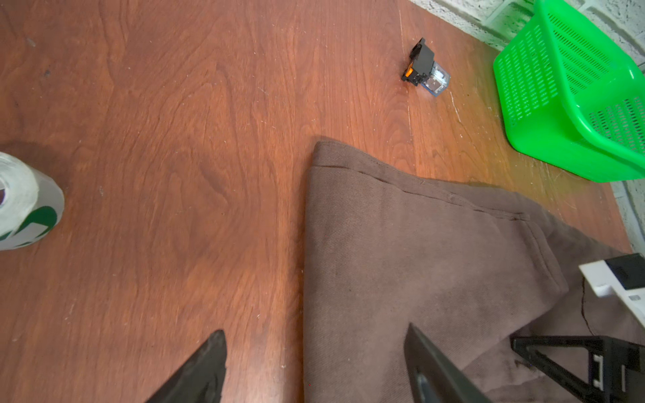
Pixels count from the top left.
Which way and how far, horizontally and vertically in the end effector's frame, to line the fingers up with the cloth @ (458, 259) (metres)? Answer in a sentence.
It's 0.163 m right and 0.075 m down in the gripper's frame.
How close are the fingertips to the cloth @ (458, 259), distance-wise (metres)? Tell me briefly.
Roughly 0.228 m.
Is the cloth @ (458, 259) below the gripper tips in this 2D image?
No.
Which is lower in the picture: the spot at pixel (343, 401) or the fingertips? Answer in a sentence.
The spot at pixel (343, 401) is lower in the picture.
